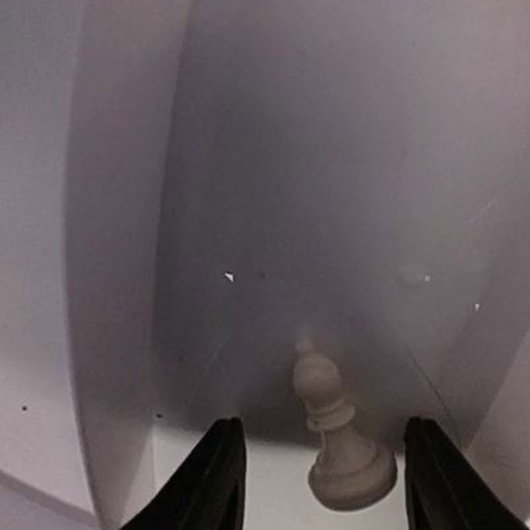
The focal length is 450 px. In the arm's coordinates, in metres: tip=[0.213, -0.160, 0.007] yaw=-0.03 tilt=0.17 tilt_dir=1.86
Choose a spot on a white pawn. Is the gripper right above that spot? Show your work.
White pawn: pixel (352, 472)
Spot straight below the gripper: (325, 439)
Gap right in the image ≈ 0.007 m
Gap up in the image ≈ 0.001 m
Image right, in the arm's axes = (cos(yaw), sin(yaw)) = (cos(-0.03), sin(-0.03)) = (1.000, -0.030)
Image up, in the arm's axes = (-sin(yaw), cos(yaw)) = (0.030, 1.000)
Move = gap right * image right + gap up * image up = 0.007 * (1.000, -0.030) + 0.001 * (0.030, 1.000) = (0.007, 0.001) m
Target = tip + move = (0.213, -0.160) + (0.007, 0.001) = (0.220, -0.159) m
Distance to move = sqrt(0.007^2 + 0.001^2) = 0.007 m
Lined up (within 0.02 m)? 0.007 < 0.02, so yes
